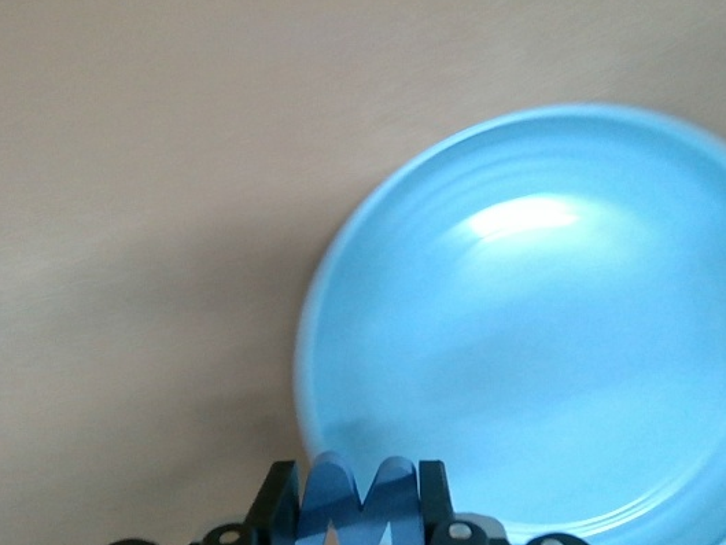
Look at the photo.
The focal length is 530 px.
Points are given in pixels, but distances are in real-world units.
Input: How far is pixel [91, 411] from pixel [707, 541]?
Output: Roughly 26.2 centimeters
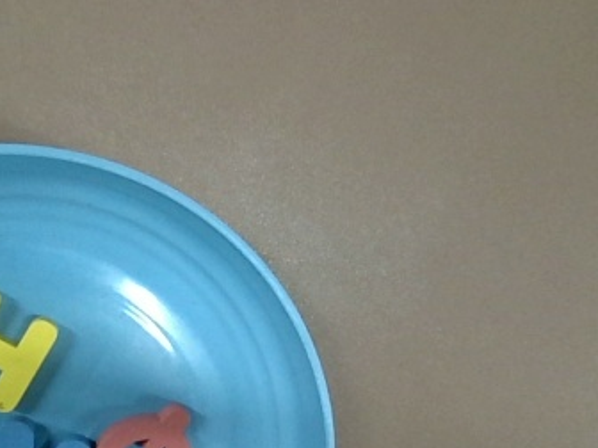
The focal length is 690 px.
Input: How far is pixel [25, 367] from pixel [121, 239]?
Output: Roughly 4.9 centimeters
